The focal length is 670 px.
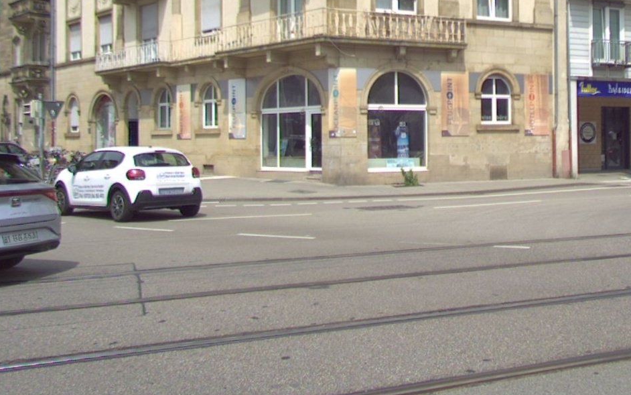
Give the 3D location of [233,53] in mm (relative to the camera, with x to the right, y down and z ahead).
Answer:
(-2898, -5051, 24402)

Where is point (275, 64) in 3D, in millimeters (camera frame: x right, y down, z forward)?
(-1408, -4653, 24162)

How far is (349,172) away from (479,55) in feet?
20.8

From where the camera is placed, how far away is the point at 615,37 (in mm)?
25122

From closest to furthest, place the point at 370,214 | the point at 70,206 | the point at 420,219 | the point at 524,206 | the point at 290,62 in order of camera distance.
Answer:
the point at 70,206, the point at 420,219, the point at 370,214, the point at 524,206, the point at 290,62

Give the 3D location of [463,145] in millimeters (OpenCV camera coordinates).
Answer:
(5219, -1762, 23088)

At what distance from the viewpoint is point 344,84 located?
2166cm

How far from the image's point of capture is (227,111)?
87.0 ft

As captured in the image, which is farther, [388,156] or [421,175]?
[388,156]

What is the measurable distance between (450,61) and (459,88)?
96 centimetres

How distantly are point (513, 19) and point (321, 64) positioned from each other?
7378 millimetres

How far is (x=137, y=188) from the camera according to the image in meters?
13.6

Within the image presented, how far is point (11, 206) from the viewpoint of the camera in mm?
6956

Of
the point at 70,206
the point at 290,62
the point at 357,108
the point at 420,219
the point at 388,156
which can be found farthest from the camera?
the point at 388,156

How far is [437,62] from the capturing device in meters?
22.6

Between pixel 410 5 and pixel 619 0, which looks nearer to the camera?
pixel 410 5

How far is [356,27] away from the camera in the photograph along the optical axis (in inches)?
836

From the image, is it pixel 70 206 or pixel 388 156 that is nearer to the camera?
pixel 70 206

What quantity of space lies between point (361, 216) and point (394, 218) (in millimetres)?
787

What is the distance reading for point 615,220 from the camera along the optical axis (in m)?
11.4

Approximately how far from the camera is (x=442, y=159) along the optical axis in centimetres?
2288

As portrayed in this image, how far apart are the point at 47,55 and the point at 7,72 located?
5946 mm

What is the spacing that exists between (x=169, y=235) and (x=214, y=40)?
16.2m
